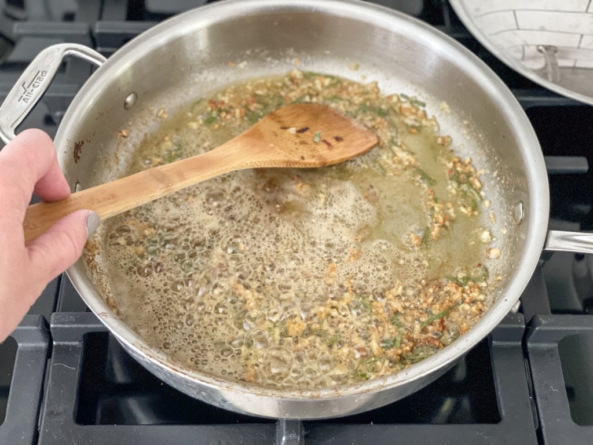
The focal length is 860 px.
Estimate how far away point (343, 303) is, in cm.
51.1
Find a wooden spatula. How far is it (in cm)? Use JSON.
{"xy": [237, 153], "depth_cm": 52.9}
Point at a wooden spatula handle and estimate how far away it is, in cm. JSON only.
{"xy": [133, 189], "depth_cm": 47.3}
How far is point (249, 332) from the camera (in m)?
0.500
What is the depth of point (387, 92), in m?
0.609
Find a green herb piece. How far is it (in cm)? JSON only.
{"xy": [471, 278], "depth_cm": 52.7}
